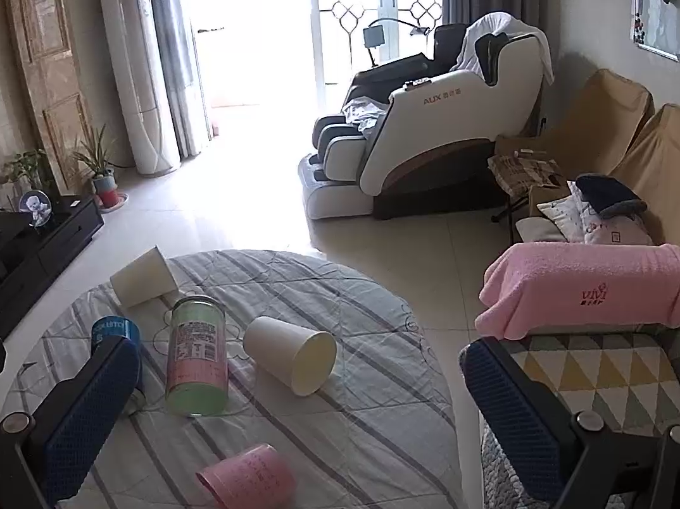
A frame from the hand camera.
[request] After flipping this image so top swaps with bottom, is the pink towel at (584, 290) on the right or left?
[reply] Right
[request] Does the part of the pink towel at (584, 290) fall inside the left half of the frame?
[reply] No
